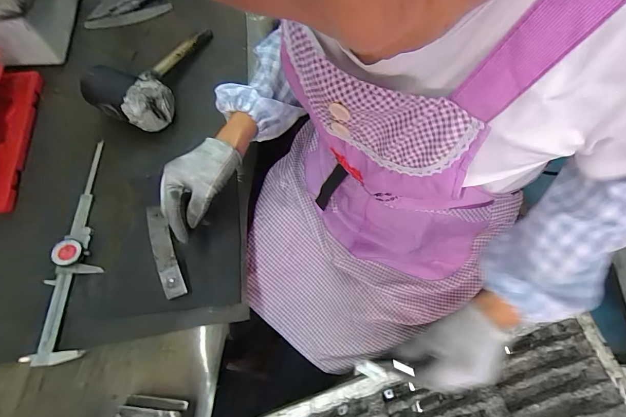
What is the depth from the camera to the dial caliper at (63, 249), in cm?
47.3
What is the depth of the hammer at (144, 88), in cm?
55.7
